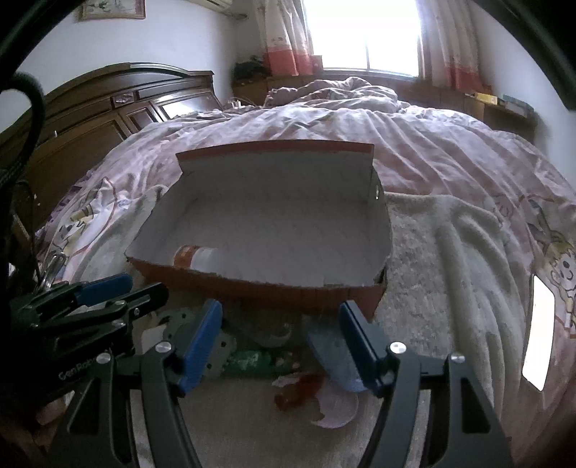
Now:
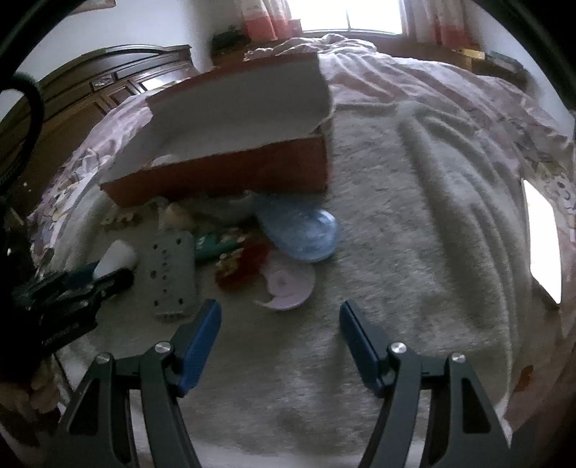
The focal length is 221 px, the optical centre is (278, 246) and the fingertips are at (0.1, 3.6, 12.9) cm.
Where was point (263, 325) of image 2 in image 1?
[312, 439]
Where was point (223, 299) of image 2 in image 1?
[278, 415]
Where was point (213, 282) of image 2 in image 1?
[270, 402]
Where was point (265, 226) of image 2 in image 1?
[318, 352]
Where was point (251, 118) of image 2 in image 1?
[290, 201]
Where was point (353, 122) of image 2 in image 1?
[394, 222]
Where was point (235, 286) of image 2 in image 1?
[292, 407]
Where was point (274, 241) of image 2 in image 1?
[326, 369]
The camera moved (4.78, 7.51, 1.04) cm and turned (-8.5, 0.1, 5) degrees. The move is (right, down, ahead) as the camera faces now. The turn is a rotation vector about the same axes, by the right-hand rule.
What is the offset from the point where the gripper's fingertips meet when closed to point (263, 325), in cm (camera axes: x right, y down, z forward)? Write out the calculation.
Match in image 1: (312, 439)
Lens distortion: too large to triangulate
Estimated depth ≈ 13.0 cm
Right of the camera ≈ -0.9 cm
Down from the camera ≈ 4.9 cm
From the fingertips = (right, down, depth) - fingertips = (-0.9, 4.9, 13.0) - (0.1, 3.6, 12.9) = (-1.0, 1.3, 0.1) cm
Would the fingertips close on that exact spot? maybe
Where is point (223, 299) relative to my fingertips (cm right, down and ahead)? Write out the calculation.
Match in image 1: (278, 415)
Lens distortion: too large to triangulate
Estimated depth ≈ 14.5 cm
Right of the camera ≈ -3.8 cm
Down from the camera ≈ 3.6 cm
From the fingertips = (right, down, depth) - fingertips = (-3.8, 3.6, 14.5) - (0.1, 3.6, 12.9) = (-3.9, 0.0, 1.6) cm
Would the fingertips close on that exact spot? no
